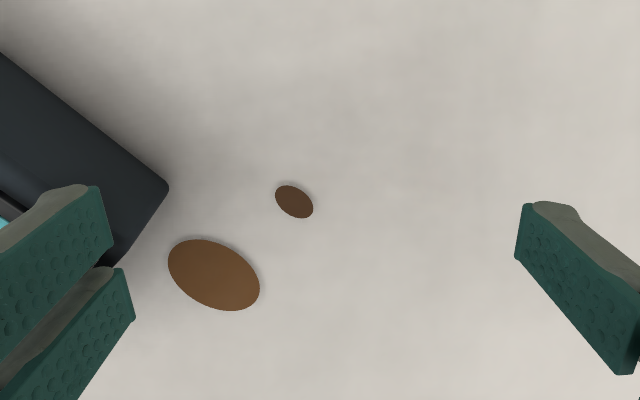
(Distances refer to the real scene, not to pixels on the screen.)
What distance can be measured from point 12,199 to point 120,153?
4.5cm

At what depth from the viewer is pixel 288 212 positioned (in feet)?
0.602

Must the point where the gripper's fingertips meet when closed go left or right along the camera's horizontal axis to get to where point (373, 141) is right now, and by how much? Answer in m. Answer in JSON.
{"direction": "right", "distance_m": 0.022}

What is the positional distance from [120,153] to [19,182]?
0.144 feet

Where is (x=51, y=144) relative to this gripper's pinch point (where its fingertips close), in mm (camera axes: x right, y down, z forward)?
(-83, -29, 7)

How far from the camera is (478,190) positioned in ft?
0.600

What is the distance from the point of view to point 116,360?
21.7 cm

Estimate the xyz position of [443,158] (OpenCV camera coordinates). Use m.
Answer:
(0.049, -0.016, 0.177)

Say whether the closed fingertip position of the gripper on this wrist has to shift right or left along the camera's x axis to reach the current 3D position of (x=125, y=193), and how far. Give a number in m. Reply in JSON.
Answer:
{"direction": "left", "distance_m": 0.064}

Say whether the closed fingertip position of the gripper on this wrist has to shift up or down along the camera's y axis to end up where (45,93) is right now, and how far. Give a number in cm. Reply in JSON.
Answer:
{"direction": "up", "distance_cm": 4.9}

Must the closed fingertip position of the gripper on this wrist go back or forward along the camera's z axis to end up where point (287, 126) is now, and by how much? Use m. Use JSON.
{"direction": "forward", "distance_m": 0.037}

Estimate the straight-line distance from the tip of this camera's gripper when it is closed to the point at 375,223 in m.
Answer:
0.061

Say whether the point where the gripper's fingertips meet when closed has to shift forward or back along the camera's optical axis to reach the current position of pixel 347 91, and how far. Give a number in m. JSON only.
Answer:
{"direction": "forward", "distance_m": 0.032}

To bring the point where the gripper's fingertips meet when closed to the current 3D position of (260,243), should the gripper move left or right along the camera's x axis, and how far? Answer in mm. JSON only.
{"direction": "left", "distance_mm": 24}

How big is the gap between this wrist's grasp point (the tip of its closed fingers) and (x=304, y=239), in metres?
0.059

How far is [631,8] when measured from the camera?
155mm

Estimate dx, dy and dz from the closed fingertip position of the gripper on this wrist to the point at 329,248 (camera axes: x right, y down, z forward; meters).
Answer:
(0.006, 0.009, 0.061)

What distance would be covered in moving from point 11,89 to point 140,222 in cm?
5.9

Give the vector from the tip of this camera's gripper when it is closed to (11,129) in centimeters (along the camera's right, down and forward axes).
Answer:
(-8.9, -3.3, -0.1)

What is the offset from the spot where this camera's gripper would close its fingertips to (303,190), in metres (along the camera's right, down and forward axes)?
(-0.005, -0.016, 0.049)
